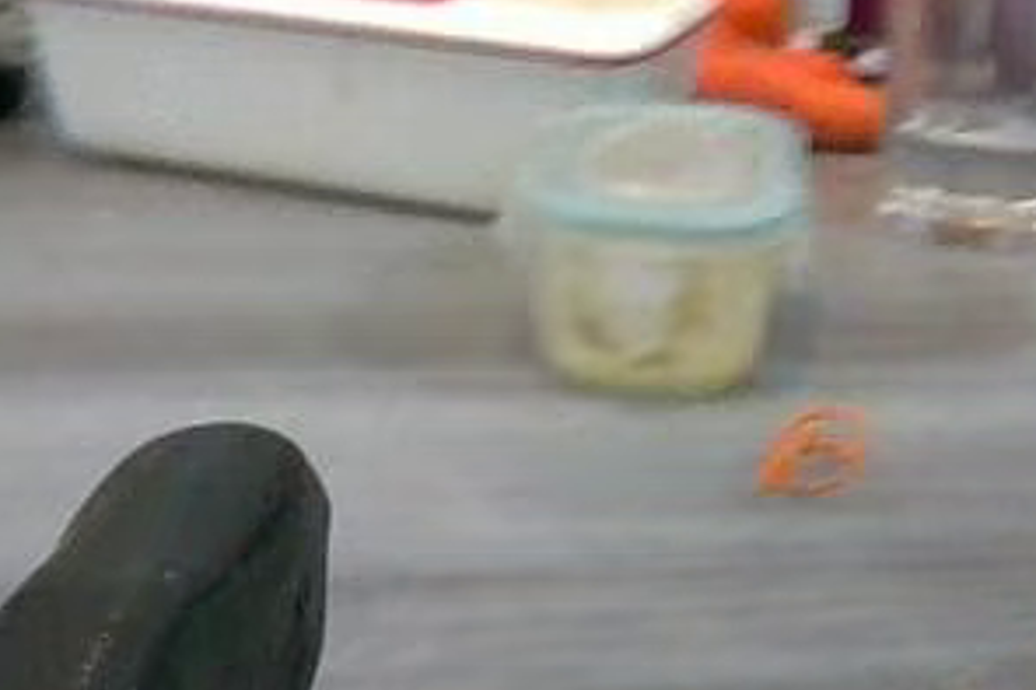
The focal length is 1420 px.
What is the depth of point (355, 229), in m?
0.400
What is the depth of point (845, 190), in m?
0.453
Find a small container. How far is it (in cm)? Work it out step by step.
Pixel: (659, 215)
Opposite edges: (523, 250), (792, 250)
Apparent span = 792 - 523 = 269 px
Physical span ≈ 5.8 cm
Distance from the camera = focal length * physical span / apparent span = 1420 * 5.8 / 269 = 30.6 cm
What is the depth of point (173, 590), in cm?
7.4
